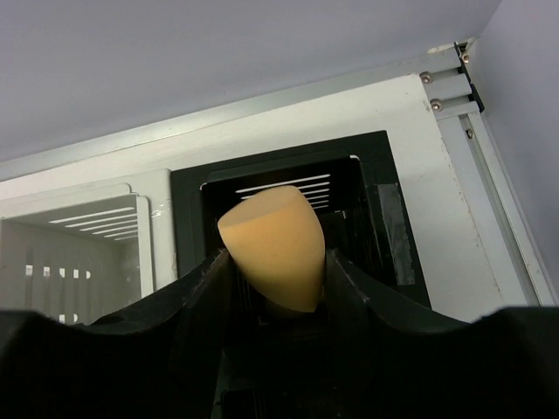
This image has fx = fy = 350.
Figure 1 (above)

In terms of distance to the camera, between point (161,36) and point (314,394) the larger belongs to point (161,36).
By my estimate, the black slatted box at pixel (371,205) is 153 millimetres from the camera.
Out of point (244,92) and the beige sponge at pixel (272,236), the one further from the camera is point (244,92).
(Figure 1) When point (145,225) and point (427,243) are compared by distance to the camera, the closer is point (145,225).
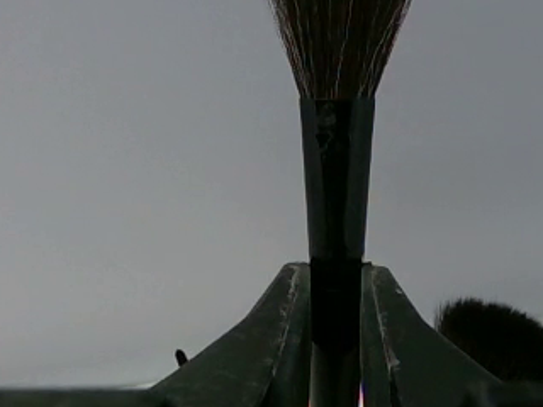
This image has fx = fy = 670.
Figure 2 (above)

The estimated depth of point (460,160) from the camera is 302 millimetres.
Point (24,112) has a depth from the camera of 268 millimetres.
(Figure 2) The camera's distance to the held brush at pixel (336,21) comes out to 110 millimetres.
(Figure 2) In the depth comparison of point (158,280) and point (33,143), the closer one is point (33,143).
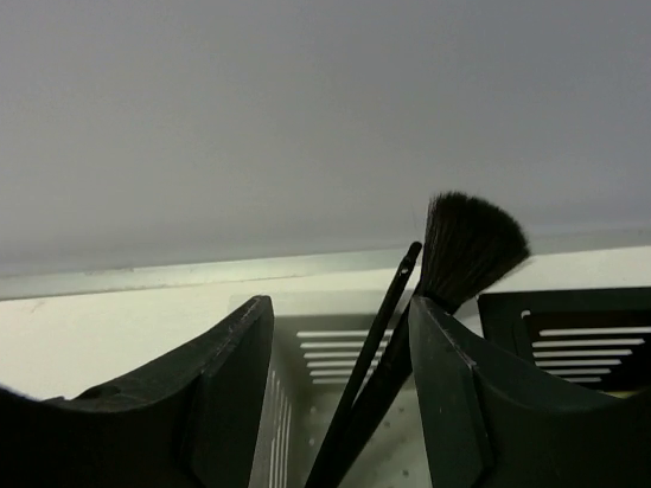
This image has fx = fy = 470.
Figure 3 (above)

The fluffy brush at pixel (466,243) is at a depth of 165 millimetres.
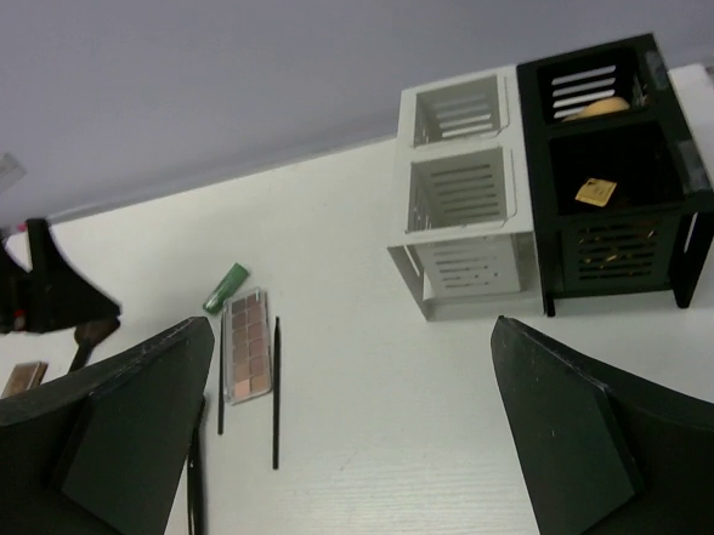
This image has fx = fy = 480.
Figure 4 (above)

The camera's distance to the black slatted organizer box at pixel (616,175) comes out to 377 millimetres.
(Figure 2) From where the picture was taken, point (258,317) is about 109 millimetres away.
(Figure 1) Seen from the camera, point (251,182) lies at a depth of 172 millimetres.
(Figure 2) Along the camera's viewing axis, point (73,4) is 236 millimetres out.
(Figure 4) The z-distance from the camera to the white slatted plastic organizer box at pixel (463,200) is 436 millimetres.
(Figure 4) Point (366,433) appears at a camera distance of 428 millimetres.
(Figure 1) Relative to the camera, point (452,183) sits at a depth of 279 millimetres.
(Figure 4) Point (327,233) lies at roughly 578 millimetres from the camera.
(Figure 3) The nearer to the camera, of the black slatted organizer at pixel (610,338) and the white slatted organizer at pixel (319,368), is the black slatted organizer.
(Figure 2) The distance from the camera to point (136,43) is 249 millimetres.
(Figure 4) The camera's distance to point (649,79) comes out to 360 millimetres.
